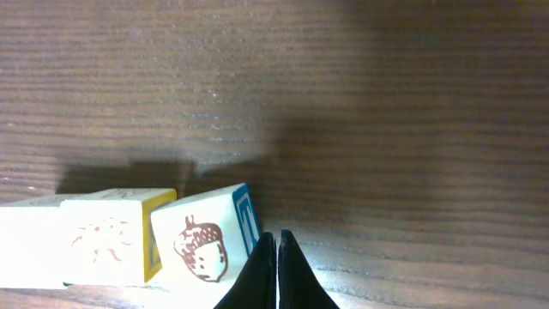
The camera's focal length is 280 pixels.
[request] Give the horizontal offset in the image from the fingertips to the small cream-white wooden ladybird cube seen at (204, 226). In mm, please.
[reply] Left: 23 mm.
[request] the move, not forward, that aims the claw at the block seen at (109, 243) in mm?
[reply] Left: 55 mm, then up: 4 mm.
